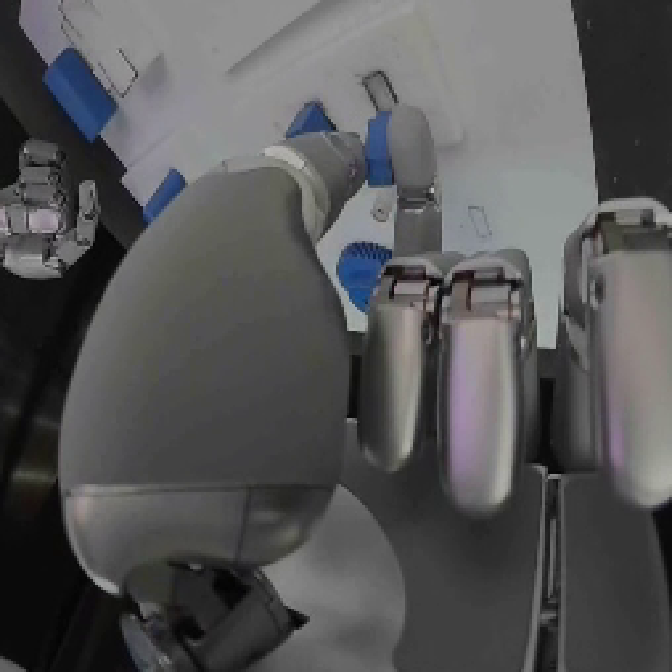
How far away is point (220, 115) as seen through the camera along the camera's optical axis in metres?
0.190

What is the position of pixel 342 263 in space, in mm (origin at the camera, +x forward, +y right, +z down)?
(241, 4, -39)

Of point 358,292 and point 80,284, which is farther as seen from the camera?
point 80,284

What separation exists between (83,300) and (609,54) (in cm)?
122.3

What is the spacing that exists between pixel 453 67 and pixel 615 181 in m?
0.084

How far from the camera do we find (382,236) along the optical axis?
0.702ft

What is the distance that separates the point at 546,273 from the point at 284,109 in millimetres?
158

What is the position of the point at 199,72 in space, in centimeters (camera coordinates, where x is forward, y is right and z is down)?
(17.0, -8.0, -11.5)

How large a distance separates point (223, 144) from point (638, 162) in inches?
9.10

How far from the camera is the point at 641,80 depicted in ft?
0.276

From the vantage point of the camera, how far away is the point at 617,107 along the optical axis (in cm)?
9.6

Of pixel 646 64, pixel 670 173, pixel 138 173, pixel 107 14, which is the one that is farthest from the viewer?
pixel 138 173

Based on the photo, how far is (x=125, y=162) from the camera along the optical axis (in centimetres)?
29.8

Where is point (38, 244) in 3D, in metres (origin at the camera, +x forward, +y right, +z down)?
(0.273, -0.289, -0.051)

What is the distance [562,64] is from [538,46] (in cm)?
1.1

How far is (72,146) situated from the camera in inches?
14.08

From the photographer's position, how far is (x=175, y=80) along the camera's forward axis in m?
0.183

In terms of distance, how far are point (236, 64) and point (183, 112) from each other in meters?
0.072

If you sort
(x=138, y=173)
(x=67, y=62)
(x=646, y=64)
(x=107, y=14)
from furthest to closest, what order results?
(x=138, y=173), (x=67, y=62), (x=107, y=14), (x=646, y=64)

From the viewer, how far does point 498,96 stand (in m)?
0.114

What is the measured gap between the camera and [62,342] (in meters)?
0.932

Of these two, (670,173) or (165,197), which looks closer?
(670,173)

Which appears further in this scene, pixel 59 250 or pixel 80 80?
pixel 59 250
